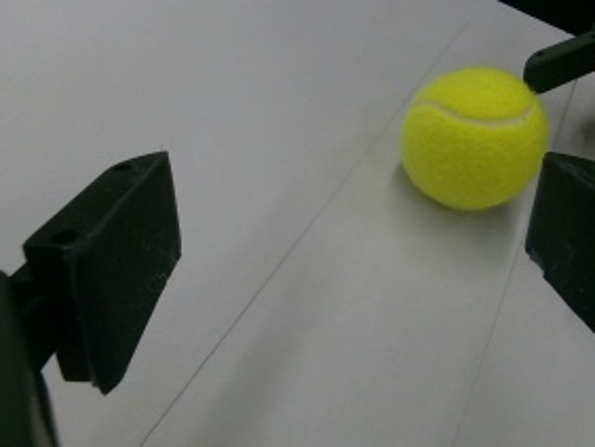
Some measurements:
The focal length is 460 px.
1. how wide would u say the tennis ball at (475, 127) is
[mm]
63 millimetres
